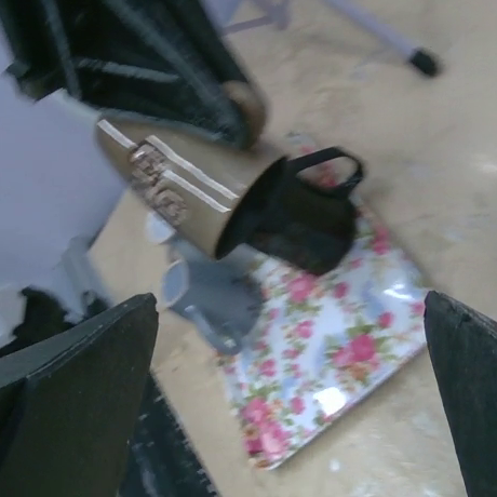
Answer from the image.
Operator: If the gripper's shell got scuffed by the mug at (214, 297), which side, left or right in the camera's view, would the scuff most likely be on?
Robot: Left.
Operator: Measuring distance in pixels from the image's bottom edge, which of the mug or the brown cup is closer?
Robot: The mug.
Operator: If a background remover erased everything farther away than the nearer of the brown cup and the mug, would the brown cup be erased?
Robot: No.
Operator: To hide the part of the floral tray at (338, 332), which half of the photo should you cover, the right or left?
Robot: Right.
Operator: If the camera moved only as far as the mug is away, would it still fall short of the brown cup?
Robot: No.
